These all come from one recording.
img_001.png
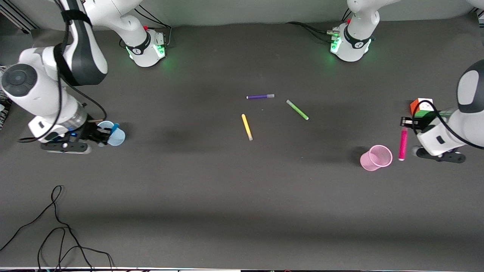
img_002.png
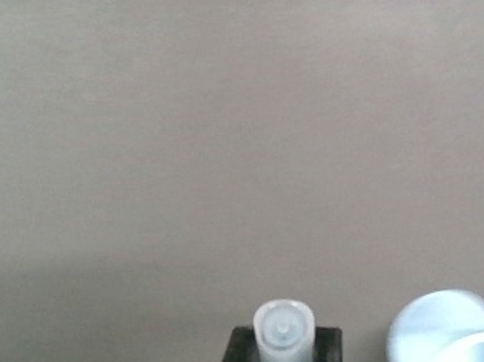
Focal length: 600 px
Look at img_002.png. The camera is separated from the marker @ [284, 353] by one hundred forty millimetres.
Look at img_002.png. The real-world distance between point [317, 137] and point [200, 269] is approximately one hundred twenty-six millimetres.
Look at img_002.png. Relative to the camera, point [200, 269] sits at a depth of four hundred thirty-five millimetres.
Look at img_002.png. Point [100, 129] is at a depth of four hundred twenty-three millimetres.
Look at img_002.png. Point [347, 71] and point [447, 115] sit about eighty millimetres from each other.
